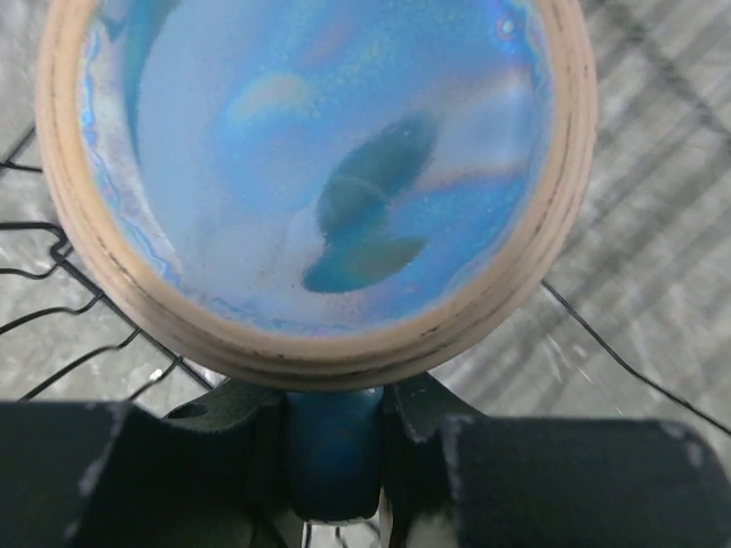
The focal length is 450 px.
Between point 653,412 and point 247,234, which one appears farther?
point 653,412

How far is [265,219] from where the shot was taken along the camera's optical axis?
0.070 meters

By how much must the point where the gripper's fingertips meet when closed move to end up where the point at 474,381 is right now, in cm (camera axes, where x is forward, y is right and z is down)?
(12.1, 7.3, 4.6)

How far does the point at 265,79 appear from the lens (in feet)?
0.226

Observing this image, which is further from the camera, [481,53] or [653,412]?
[653,412]

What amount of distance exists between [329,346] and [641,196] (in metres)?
0.254

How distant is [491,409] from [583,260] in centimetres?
10.4

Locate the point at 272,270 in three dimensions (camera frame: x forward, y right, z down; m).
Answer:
(0.070, -0.014, -0.001)

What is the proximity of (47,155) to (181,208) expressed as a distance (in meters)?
0.021

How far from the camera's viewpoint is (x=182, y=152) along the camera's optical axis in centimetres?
6.9

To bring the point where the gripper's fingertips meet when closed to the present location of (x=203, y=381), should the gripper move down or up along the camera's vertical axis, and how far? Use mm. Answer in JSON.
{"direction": "down", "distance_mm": 45}

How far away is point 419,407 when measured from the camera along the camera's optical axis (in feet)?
0.258

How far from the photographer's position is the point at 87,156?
0.219ft

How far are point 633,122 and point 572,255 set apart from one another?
7.9 cm

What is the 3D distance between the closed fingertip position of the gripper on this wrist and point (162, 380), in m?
0.172

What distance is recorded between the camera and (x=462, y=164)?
6.7cm

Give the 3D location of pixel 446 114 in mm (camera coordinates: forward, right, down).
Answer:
(67, 12, -24)

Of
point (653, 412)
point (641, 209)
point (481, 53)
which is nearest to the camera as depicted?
point (481, 53)

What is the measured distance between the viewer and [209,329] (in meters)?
0.068

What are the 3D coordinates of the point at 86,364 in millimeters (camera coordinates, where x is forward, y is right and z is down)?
(266, -167, 53)

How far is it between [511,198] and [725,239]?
27.2 cm

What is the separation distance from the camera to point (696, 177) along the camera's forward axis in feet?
0.827

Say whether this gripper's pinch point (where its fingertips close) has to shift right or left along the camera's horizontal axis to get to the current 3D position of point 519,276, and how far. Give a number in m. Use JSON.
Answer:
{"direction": "right", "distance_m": 0.030}

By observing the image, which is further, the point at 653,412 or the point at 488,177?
the point at 653,412

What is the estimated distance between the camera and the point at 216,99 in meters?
0.069

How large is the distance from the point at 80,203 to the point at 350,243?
0.135 ft

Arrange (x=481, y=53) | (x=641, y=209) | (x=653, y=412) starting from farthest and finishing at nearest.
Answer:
1. (x=653, y=412)
2. (x=641, y=209)
3. (x=481, y=53)
